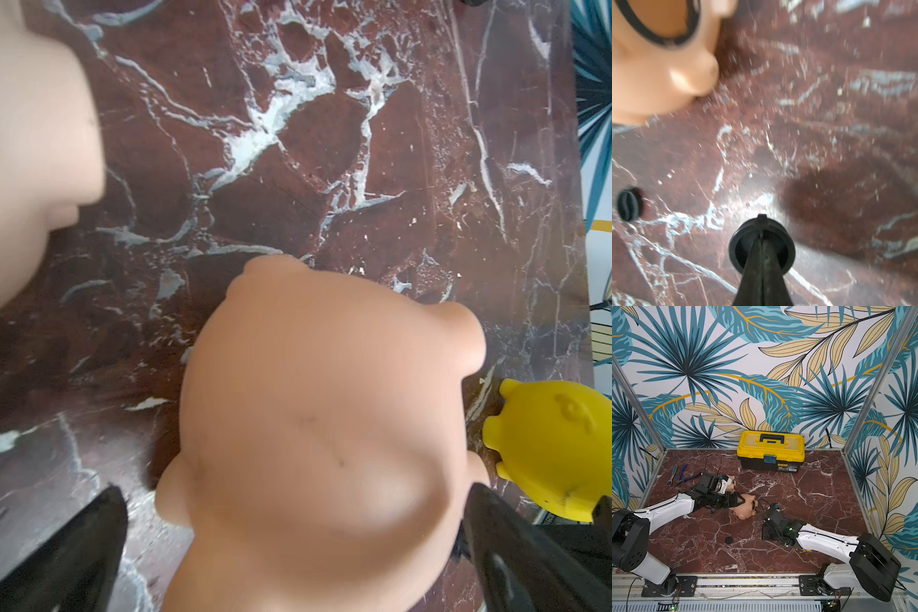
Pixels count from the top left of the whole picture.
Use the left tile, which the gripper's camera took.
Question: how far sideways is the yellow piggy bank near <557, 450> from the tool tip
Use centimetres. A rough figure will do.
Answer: Right: 21 cm.

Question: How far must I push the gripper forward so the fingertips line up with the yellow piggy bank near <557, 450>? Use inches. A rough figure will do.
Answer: Approximately 5 in.

